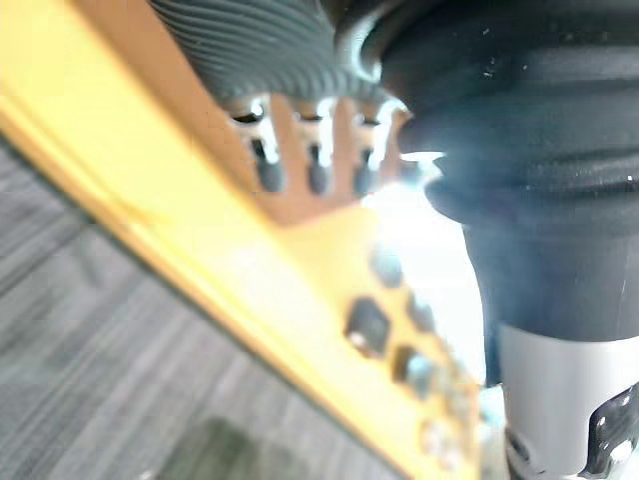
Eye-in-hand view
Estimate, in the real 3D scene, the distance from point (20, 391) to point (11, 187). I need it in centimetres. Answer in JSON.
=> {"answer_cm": 29.7}
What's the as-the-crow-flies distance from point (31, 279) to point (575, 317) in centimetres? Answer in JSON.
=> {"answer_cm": 62.7}
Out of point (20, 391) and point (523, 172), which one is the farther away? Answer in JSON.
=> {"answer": "point (20, 391)"}
